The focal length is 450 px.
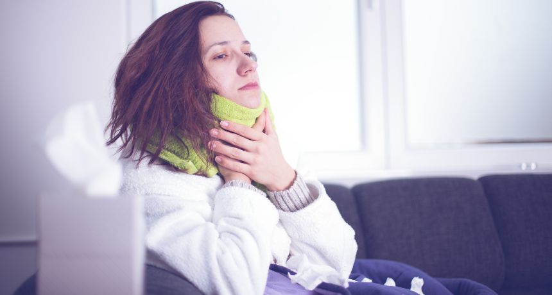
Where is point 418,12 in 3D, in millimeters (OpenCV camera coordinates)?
(653, -618, 2070)

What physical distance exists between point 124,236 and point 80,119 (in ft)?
0.49

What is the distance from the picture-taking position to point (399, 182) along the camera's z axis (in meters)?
1.69

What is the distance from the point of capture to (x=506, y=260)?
160 cm

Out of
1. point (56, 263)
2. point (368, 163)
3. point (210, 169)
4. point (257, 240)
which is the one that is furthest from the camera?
point (368, 163)

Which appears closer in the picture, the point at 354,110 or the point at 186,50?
the point at 186,50

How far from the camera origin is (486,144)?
6.85ft

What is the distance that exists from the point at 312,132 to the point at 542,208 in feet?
3.07

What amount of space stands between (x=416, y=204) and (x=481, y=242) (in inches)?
9.9

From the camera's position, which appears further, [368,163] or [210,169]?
[368,163]

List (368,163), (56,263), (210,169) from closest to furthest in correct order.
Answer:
1. (56,263)
2. (210,169)
3. (368,163)

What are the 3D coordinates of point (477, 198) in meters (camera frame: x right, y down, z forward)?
(0.74, 0.19, 1.67)

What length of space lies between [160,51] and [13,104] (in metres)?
0.96

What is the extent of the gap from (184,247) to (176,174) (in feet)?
0.83

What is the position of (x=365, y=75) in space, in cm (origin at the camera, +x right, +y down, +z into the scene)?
(39, -32, 199)

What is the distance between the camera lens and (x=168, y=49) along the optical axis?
1120 millimetres

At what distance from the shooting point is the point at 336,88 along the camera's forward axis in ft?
6.64

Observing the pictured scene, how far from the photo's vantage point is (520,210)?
1.65 meters

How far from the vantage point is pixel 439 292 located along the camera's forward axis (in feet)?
3.76

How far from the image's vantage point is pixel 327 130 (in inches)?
80.0

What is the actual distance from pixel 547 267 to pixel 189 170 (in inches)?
51.7

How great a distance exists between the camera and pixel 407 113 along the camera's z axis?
2.07m

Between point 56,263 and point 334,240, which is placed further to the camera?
point 334,240
